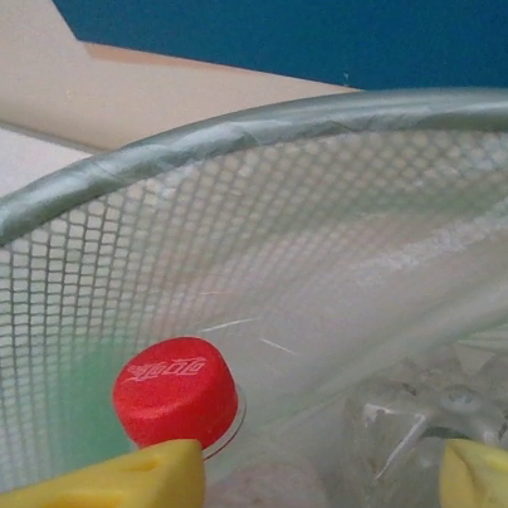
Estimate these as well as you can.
[request] What's the straight-line gap from fingertip to the bottle at pixel 174,391?
[reply] ~0.042 m
